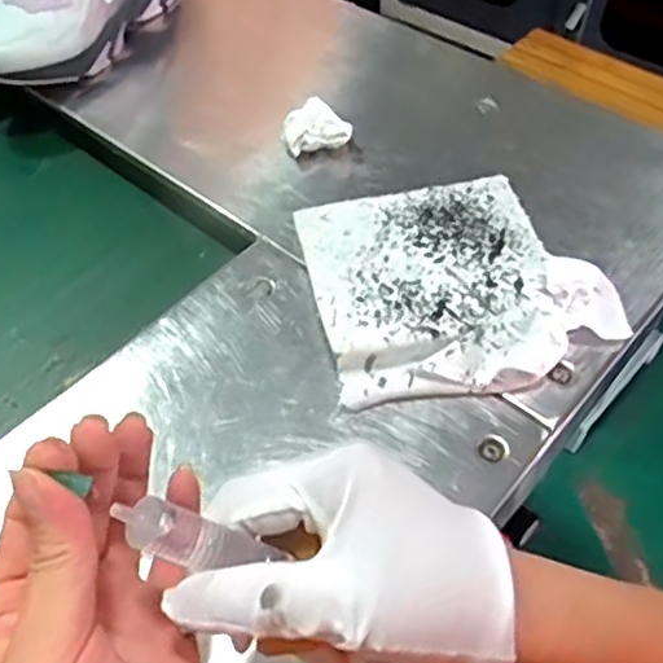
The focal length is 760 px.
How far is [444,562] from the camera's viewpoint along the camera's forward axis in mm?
259

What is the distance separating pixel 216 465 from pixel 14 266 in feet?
0.818

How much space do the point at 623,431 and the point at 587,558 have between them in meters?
0.286

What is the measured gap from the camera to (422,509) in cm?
26.8

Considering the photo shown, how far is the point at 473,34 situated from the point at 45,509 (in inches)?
73.67

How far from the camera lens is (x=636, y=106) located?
3.737 ft

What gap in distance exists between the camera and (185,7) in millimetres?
759

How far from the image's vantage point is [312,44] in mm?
708

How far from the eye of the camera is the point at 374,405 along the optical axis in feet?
1.499

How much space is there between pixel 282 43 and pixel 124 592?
22.99 inches

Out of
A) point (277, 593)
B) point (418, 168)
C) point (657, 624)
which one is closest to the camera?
point (277, 593)

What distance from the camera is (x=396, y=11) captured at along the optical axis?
196.3 cm

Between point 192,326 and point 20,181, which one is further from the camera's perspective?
point 20,181

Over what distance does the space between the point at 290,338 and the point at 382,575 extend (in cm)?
25.2

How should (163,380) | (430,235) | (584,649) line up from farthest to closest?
(430,235) > (163,380) > (584,649)

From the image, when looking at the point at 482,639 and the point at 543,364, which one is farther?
the point at 543,364

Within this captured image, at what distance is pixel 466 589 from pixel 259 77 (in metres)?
0.552

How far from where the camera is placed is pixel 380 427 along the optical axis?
1.482 ft

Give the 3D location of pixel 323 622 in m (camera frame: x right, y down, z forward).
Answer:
(-0.003, 0.090, 0.244)

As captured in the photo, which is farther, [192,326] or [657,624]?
[192,326]

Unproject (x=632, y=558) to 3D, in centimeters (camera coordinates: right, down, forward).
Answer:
(45.4, 34.4, 123.9)

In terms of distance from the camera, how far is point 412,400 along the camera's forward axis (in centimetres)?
46.2

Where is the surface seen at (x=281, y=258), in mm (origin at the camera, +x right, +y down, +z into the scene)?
(-35, -52, 532)
